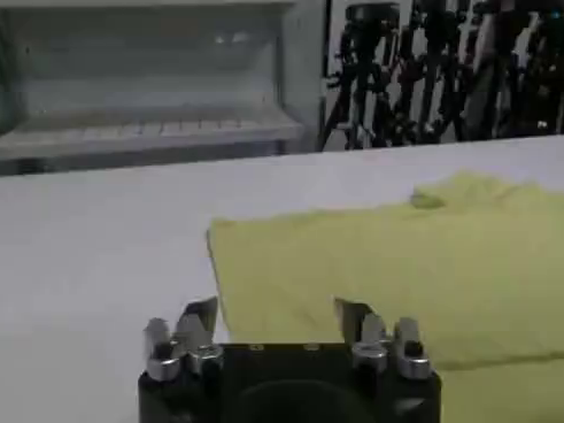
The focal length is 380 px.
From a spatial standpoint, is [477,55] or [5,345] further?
[477,55]

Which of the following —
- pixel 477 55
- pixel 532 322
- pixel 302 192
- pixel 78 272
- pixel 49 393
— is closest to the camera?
pixel 49 393

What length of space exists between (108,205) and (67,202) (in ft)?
0.208

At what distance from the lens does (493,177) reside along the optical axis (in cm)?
60.6

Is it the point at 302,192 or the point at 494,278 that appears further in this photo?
the point at 302,192

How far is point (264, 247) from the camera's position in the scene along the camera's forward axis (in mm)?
407

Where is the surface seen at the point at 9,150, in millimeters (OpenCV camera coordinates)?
(-733, -166, 963)

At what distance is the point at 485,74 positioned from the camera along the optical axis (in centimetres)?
146.5

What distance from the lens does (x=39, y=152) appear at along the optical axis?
982 mm

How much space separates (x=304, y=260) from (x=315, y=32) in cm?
79.6

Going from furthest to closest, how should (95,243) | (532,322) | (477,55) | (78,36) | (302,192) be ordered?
(477,55) > (78,36) > (302,192) > (95,243) > (532,322)

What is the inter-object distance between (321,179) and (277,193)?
8.5 centimetres

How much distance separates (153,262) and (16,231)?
0.197 meters

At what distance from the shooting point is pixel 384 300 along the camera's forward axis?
333 mm

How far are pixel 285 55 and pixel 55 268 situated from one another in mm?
1102

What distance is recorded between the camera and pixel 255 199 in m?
0.523

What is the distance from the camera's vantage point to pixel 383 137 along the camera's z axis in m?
1.243

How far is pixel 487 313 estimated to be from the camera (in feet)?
1.058

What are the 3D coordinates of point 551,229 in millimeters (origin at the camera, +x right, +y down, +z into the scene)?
(309, 21, 456)

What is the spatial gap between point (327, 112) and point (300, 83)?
1.213 ft

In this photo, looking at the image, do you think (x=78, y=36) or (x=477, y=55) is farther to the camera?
(x=477, y=55)

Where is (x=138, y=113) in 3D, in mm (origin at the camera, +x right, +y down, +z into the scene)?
(-495, -337, 1270)

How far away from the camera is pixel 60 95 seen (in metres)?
1.258
